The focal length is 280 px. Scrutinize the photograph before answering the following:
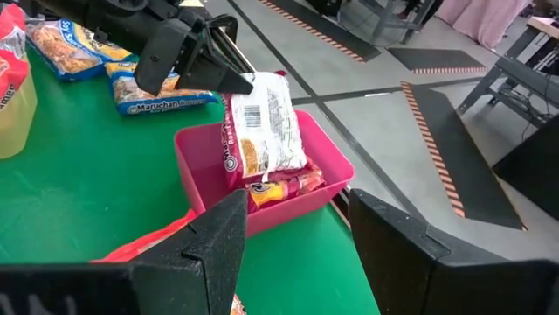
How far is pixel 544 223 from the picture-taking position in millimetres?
1787

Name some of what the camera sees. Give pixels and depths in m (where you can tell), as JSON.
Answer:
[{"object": "pink tray", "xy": [293, 208], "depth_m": 0.315}, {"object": "red-and-white Maruchan packet", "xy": [266, 131], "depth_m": 0.316}, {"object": "green worktop", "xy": [79, 185], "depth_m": 0.310}, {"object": "orange wrapper", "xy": [149, 245]}]

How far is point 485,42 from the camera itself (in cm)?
401.3

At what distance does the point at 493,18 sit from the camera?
12.589ft

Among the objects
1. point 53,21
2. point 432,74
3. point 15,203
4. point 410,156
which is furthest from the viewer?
point 432,74

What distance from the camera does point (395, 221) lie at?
0.249 feet

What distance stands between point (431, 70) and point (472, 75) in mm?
619

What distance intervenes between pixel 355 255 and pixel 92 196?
0.31m

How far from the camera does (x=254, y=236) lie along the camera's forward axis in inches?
12.78

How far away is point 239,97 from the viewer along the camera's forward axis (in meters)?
0.31

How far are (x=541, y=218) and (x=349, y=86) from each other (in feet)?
5.11

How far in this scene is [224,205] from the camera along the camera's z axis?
0.09 m

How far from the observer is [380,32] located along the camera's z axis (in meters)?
2.92

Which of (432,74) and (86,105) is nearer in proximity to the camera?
(86,105)

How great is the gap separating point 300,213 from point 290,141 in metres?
0.09

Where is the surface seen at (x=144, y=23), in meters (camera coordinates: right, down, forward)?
(-0.117, -0.115, 0.248)

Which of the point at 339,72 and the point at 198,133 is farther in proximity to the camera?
the point at 339,72

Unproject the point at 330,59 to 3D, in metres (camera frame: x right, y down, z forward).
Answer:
(0.470, -0.842, 2.521)
